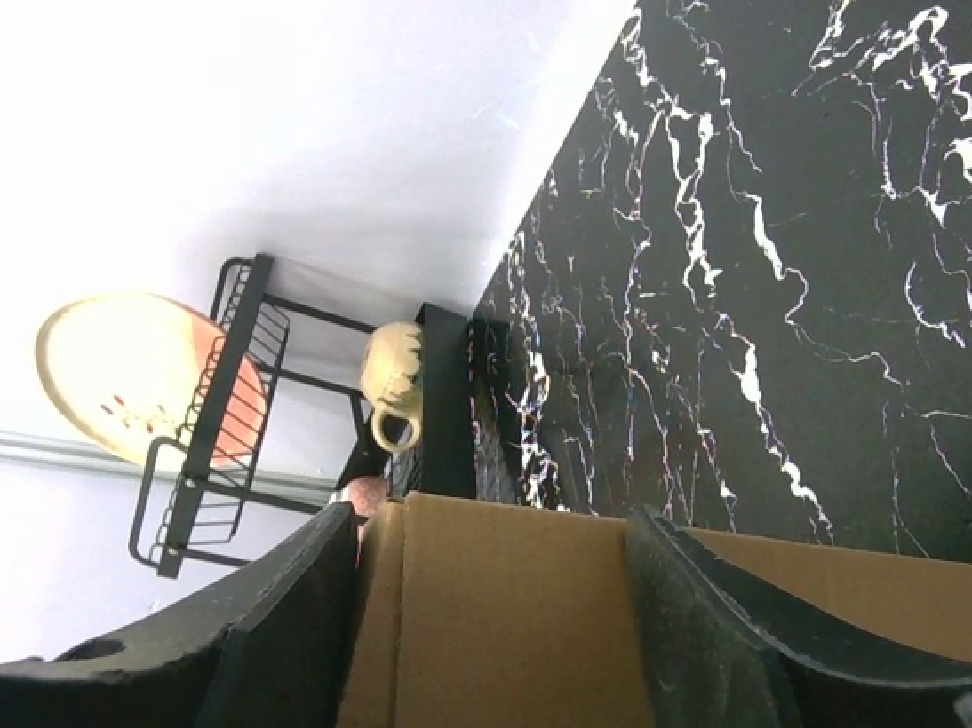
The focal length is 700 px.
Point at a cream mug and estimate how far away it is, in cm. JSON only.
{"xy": [390, 371], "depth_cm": 70.4}
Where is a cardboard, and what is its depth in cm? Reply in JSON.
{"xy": [496, 720], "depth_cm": 12.1}
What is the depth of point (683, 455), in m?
0.356
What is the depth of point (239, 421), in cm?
61.8
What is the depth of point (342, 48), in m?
0.544
